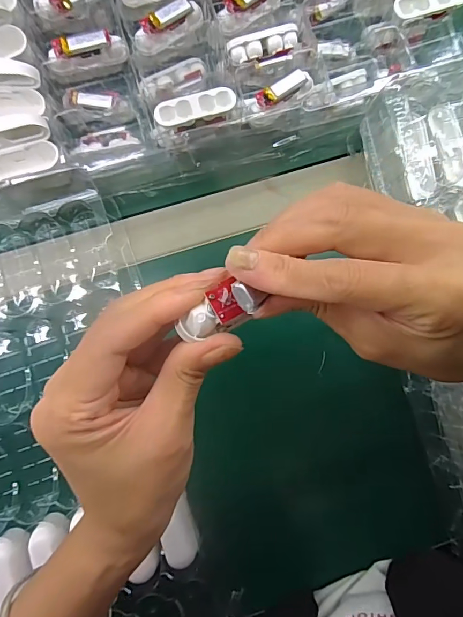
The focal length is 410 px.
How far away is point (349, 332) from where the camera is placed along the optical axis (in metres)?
0.174

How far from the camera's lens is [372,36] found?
0.348 m

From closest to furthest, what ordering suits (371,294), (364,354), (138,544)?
1. (371,294)
2. (364,354)
3. (138,544)

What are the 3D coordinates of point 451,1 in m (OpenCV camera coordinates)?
(0.179, -0.251, 0.299)

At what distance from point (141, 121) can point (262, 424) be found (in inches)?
11.03

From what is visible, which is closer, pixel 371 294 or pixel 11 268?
pixel 371 294

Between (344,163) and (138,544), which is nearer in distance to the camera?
(138,544)

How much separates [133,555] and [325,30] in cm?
41.8

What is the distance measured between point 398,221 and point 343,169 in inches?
8.75

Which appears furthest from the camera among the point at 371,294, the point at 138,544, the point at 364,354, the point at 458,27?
the point at 458,27

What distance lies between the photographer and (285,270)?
0.151 m

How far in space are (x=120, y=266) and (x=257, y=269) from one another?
22.5 cm

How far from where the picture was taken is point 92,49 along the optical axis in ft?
1.027

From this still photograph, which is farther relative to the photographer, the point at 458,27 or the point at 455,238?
the point at 458,27

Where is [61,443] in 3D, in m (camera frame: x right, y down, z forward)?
(-0.069, 0.055, 0.178)

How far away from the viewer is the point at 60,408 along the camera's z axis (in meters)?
0.173

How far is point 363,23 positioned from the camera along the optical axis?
1.116 ft

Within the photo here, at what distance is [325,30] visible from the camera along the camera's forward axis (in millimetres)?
347

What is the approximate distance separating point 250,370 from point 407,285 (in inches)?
8.85

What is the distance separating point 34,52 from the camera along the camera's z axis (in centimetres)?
31.2

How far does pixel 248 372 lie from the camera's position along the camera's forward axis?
350mm

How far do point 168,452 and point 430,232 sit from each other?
0.141 meters

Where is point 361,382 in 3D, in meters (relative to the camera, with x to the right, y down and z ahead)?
(0.113, 0.063, 0.347)
